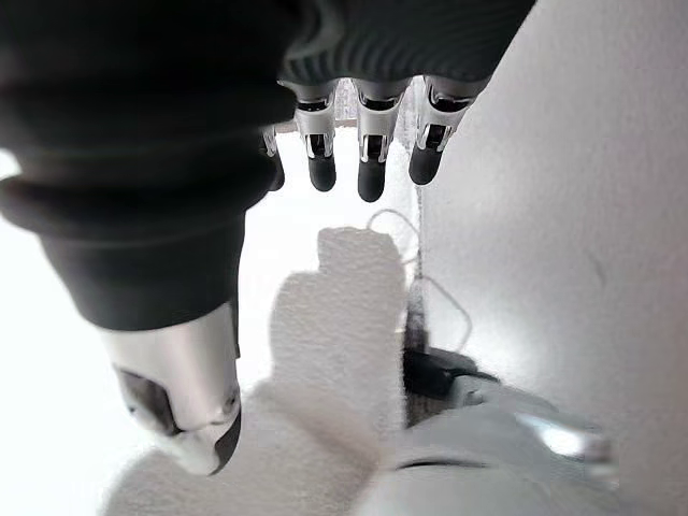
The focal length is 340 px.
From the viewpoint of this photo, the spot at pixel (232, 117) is 0.07 m away.
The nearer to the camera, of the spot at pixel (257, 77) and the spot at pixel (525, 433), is the spot at pixel (257, 77).
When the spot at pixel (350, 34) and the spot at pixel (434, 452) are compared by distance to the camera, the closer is the spot at pixel (350, 34).
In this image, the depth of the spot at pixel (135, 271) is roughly 0.07 m.
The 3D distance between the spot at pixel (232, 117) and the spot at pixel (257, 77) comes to 0.01 m.
